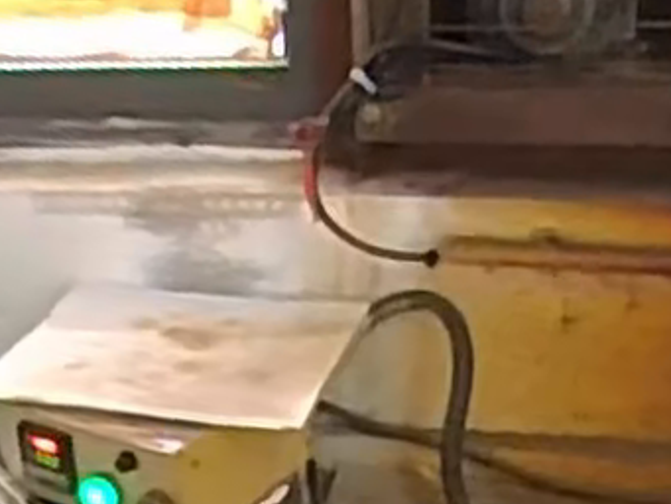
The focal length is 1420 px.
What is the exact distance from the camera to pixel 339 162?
1147mm

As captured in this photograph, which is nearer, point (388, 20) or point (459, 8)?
point (388, 20)

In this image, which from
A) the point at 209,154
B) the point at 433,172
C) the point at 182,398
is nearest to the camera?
the point at 182,398

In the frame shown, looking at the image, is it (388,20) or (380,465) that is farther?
(380,465)

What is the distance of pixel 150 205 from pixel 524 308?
1.022ft

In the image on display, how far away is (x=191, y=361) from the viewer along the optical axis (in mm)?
1040

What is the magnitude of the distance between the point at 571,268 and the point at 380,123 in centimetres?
18.7

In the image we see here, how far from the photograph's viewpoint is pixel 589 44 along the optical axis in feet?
3.64

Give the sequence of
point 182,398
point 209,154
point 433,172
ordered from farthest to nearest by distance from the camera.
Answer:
1. point 209,154
2. point 433,172
3. point 182,398

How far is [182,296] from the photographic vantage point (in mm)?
1120

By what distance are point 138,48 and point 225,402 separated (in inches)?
13.59

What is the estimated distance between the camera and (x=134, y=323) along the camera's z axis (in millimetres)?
1121

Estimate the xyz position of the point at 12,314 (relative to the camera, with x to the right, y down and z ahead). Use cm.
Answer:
(-27.4, 5.2, 118.6)

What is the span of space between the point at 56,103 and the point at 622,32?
480mm

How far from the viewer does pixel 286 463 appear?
3.462ft

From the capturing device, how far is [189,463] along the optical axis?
97.1cm

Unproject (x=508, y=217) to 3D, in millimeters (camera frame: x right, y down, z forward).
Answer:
(132, -26, 1105)

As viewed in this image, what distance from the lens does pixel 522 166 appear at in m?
1.09

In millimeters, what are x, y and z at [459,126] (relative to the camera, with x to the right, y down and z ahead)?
(93, -94, 1085)

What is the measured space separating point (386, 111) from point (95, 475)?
348mm

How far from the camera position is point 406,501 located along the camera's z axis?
3.740 feet

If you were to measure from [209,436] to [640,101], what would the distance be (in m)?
0.40
